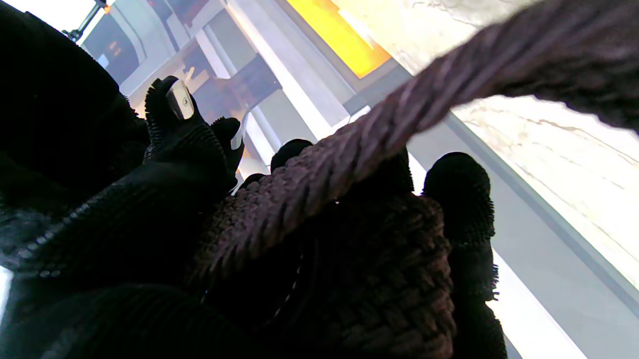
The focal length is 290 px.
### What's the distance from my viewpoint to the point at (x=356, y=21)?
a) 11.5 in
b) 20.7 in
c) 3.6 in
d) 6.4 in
b)

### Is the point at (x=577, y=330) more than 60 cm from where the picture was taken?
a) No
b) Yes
a)

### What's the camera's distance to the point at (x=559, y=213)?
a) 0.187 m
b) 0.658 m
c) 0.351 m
c)

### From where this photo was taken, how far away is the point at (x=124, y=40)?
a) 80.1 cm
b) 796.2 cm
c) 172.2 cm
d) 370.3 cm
a)

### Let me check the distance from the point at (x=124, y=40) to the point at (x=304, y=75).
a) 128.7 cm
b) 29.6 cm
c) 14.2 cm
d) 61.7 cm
d)

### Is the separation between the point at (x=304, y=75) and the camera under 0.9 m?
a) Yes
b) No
a)

